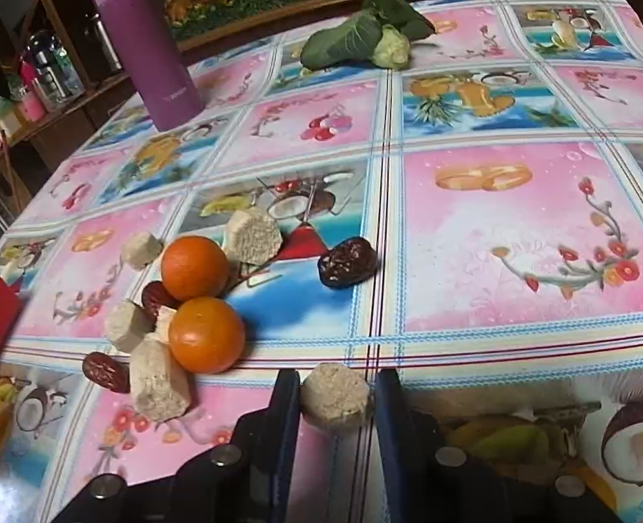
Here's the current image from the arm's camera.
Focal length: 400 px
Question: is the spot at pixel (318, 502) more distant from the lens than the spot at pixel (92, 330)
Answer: no

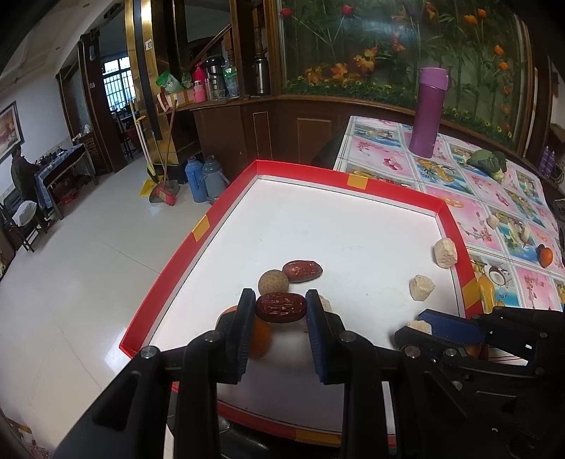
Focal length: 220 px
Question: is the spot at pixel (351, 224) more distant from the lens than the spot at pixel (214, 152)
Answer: no

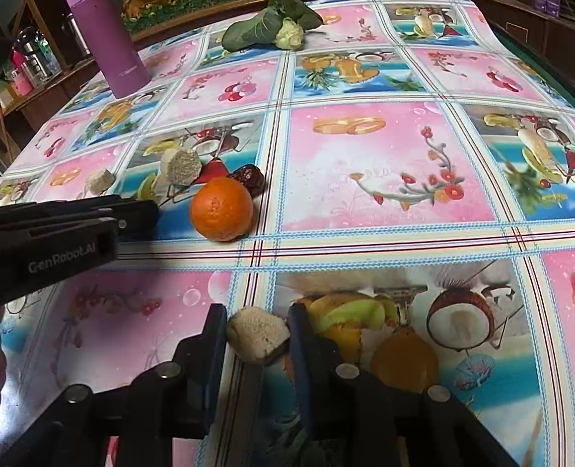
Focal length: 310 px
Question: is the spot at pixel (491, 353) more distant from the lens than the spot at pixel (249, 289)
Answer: no

